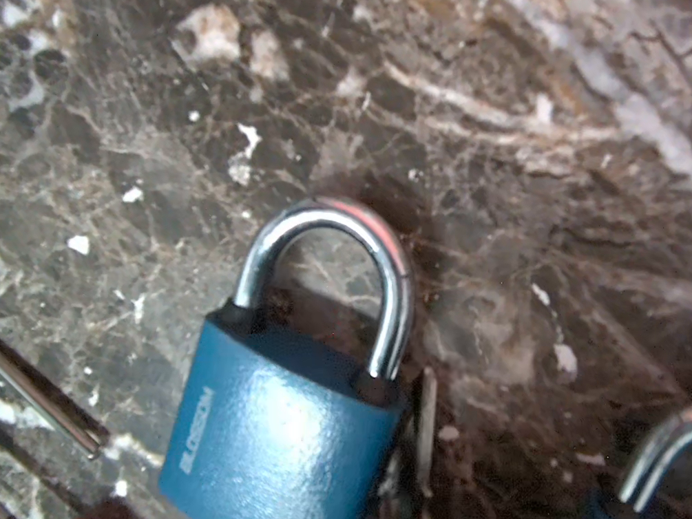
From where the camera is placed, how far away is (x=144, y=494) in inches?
5.11

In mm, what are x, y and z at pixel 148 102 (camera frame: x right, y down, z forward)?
(-45, -35, 117)

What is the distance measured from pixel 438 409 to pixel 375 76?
0.067 m

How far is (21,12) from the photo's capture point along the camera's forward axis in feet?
0.418

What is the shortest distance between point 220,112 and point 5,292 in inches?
3.08

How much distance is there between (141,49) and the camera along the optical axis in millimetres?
116

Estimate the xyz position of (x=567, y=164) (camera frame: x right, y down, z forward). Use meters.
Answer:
(0.043, -0.017, 0.084)

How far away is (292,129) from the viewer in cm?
10.4

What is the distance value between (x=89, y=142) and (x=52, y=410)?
0.065 metres

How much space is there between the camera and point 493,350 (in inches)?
3.67

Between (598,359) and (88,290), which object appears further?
(88,290)

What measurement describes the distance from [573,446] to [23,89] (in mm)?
152

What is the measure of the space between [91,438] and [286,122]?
0.093 metres

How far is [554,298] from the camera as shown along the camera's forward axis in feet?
0.287

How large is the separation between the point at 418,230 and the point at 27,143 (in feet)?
0.338

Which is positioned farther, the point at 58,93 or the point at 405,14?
the point at 58,93

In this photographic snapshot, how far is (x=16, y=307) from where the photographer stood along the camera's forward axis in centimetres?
13.9

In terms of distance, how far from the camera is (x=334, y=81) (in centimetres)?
10.0

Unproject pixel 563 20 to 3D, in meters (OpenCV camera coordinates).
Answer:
(0.041, -0.042, 0.082)

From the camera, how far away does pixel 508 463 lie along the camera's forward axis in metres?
0.094

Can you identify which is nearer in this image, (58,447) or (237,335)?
(237,335)
